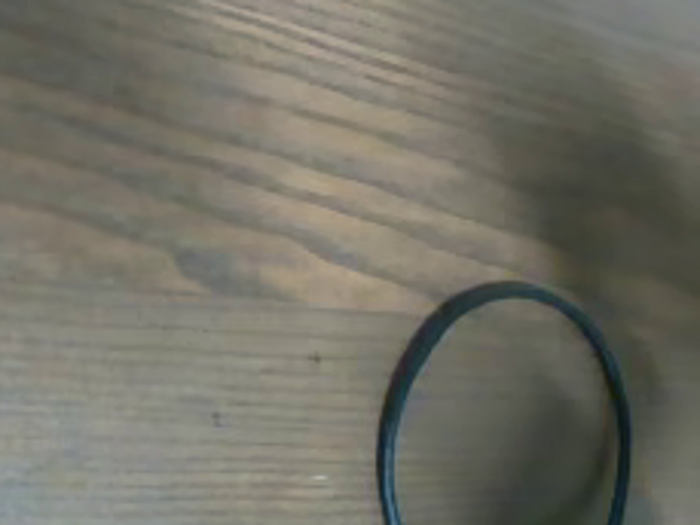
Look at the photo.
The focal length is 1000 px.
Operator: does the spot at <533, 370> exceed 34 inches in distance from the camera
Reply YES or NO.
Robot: NO
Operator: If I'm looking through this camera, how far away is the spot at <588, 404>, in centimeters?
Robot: approximately 36.8 centimeters
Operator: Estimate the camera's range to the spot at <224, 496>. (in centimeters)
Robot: approximately 28.4 centimeters
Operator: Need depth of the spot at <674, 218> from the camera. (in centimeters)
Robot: approximately 41.5 centimeters
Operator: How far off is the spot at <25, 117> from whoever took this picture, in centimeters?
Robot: approximately 27.0 centimeters
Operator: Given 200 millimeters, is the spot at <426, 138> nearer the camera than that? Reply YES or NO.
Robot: NO
